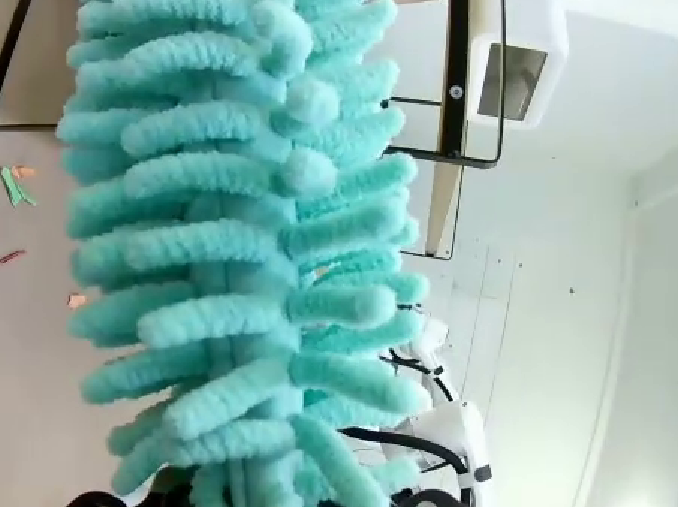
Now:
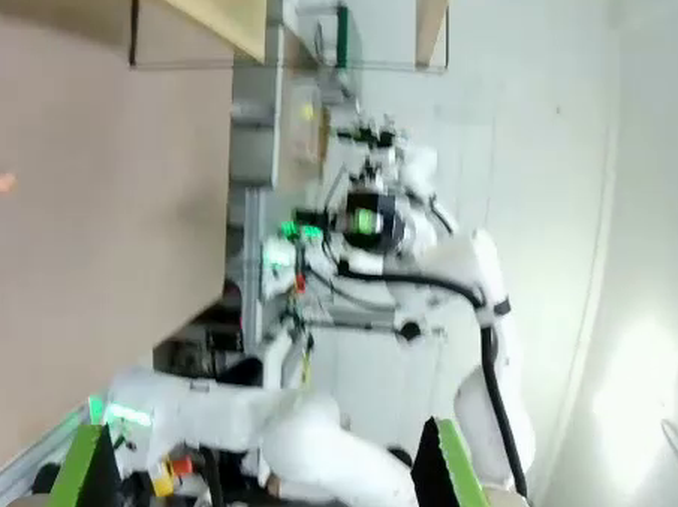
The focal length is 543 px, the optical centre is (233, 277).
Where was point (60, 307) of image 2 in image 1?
[97, 414]
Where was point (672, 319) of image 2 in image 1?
[664, 494]
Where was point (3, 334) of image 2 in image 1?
[49, 426]
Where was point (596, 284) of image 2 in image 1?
[593, 461]
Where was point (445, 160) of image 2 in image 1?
[457, 334]
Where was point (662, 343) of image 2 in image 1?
out of view
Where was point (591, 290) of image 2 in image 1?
[588, 467]
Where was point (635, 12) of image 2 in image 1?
[654, 193]
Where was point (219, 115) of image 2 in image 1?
hidden
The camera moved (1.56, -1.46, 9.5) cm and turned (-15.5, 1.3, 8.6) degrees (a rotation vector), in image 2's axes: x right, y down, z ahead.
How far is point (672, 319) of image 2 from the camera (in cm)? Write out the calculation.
In image 1: (664, 494)
Lens distortion: too large to triangulate
Estimated depth ≈ 215.0 cm
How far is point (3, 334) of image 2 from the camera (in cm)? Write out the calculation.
In image 1: (49, 426)
Lens distortion: too large to triangulate
Estimated depth ≈ 44.4 cm
